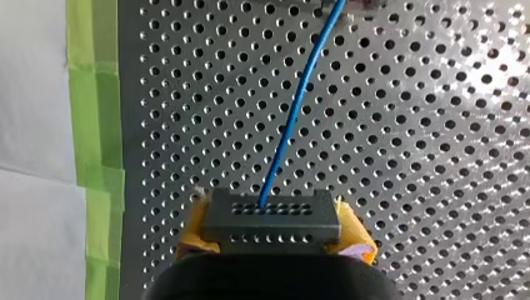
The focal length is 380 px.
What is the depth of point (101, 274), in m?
0.42
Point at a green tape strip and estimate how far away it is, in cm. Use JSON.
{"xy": [93, 14], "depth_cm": 33.6}
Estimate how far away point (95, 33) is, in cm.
34.0
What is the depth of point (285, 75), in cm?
32.6
